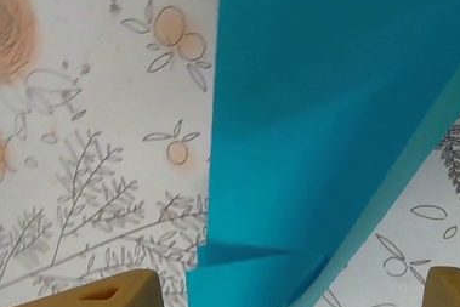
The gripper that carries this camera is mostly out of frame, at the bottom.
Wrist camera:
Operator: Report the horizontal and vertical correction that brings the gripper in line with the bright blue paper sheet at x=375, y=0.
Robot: 2.1 centimeters to the right; 4.5 centimeters up
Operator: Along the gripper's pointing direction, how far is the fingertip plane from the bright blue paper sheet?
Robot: Around 5.6 centimeters
